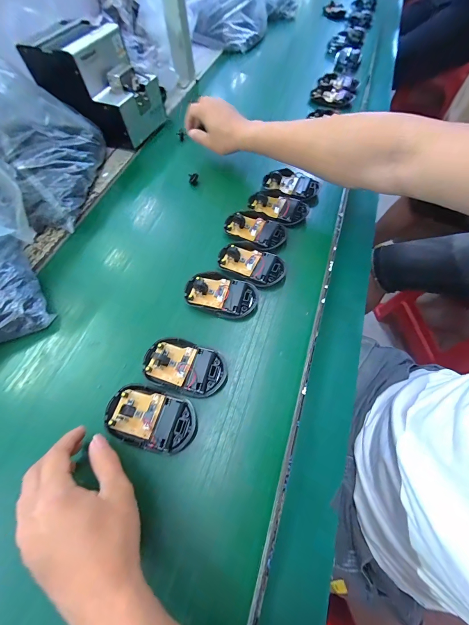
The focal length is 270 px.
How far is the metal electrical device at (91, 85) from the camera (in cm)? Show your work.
Edges: (54, 24), (144, 143)
Actual size ≈ 28.0 cm
Size in the image = √((144 − 54)² + (143 − 24)²) = 149 px
Distance = focal length × actual size ÷ size in the image = 270 × 28.0 ÷ 149 = 50.7 cm
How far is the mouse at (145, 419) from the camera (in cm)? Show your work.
Edges: (108, 405), (196, 434)
Actual size ≈ 9.8 cm
Size in the image = √((196 − 108)² + (434 − 405)²) = 93 px
Distance = focal length × actual size ÷ size in the image = 270 × 9.8 ÷ 93 = 28.5 cm
